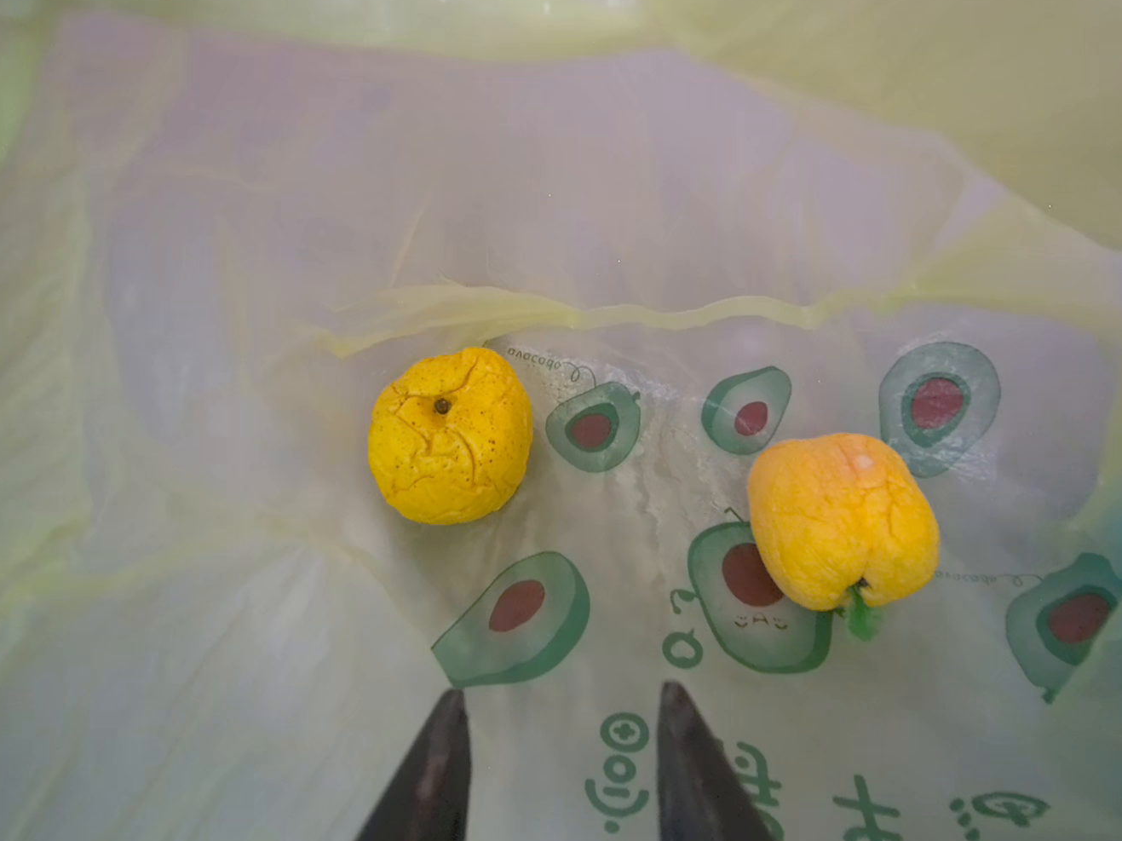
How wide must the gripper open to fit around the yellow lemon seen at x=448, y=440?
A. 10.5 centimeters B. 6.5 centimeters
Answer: B
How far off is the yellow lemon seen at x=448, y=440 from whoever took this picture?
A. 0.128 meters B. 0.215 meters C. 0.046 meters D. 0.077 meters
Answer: B
